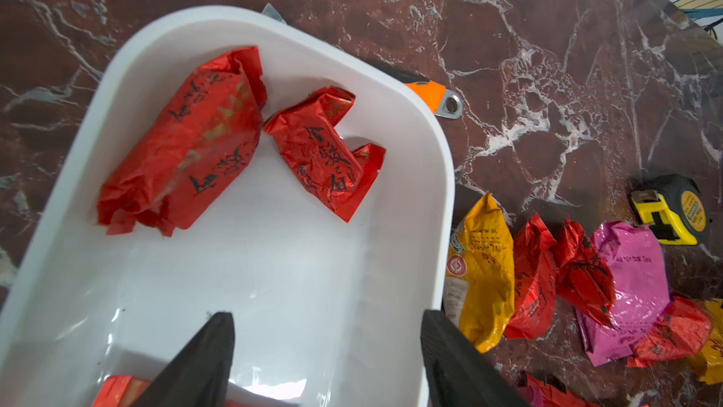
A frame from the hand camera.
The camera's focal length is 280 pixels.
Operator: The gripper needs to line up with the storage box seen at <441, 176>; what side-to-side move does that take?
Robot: Right 63 millimeters.
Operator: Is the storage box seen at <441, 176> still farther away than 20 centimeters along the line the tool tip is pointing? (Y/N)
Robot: N.
